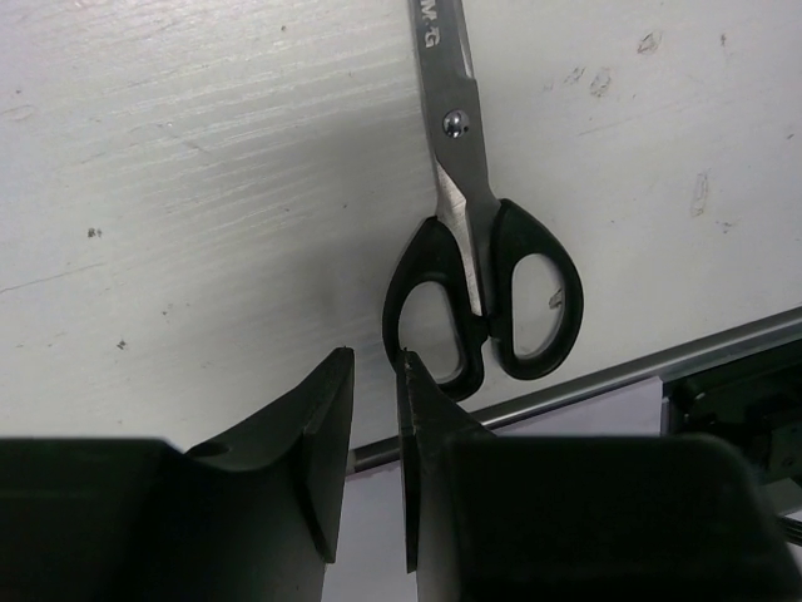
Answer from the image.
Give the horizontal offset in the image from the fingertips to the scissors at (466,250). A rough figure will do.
3 cm right to line up with the scissors at (466,250).
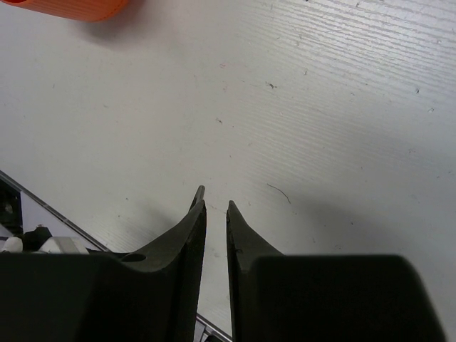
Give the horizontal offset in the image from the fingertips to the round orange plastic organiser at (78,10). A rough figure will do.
13 cm left to line up with the round orange plastic organiser at (78,10).
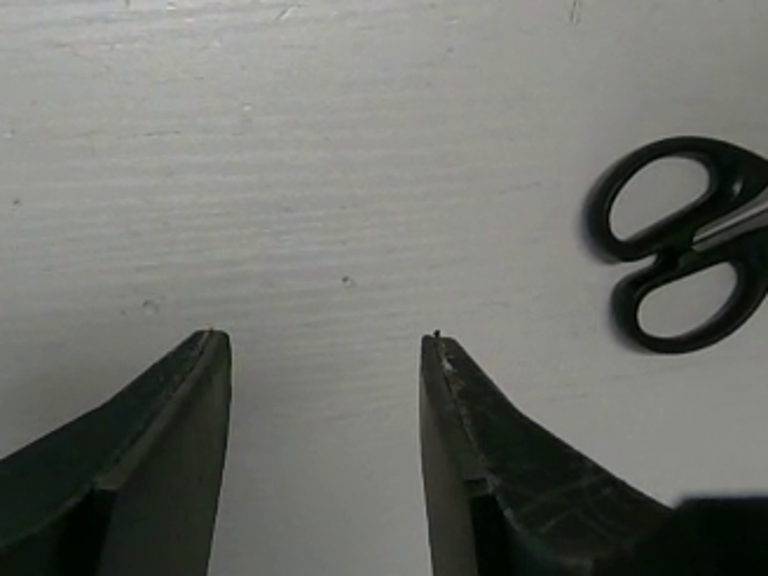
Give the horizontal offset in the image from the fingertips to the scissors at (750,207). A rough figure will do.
12 cm right to line up with the scissors at (750,207).
